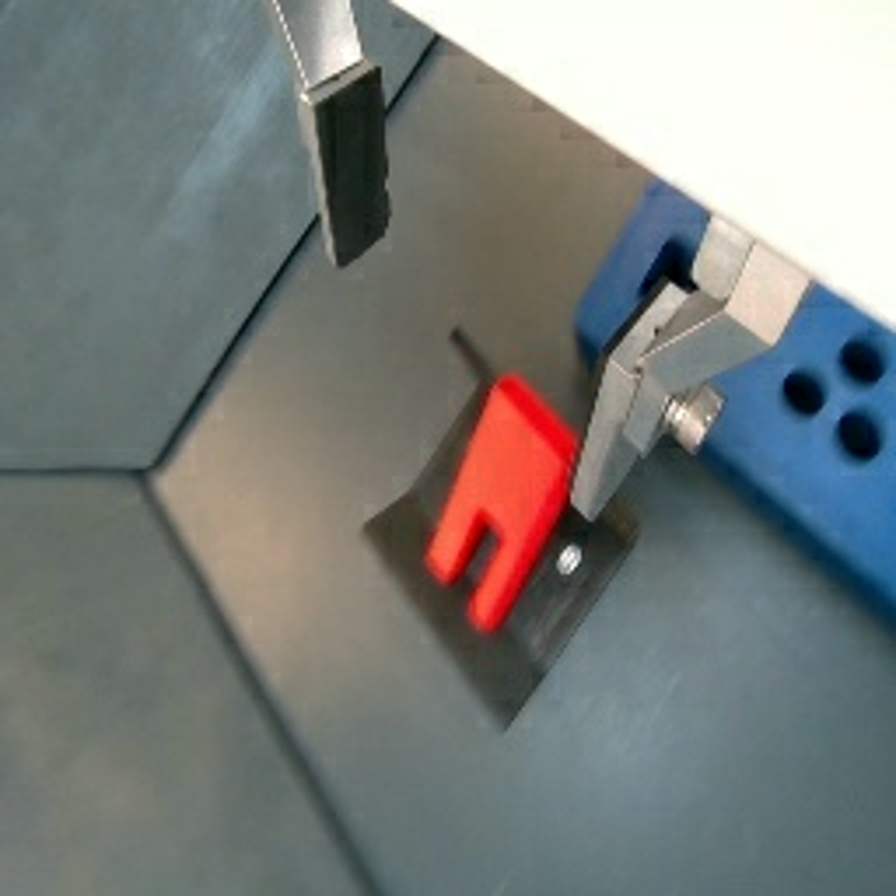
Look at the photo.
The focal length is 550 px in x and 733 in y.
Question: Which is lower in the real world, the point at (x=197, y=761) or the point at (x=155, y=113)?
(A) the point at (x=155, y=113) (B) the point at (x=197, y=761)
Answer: B

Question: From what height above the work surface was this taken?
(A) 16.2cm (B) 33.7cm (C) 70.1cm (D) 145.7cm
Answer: B

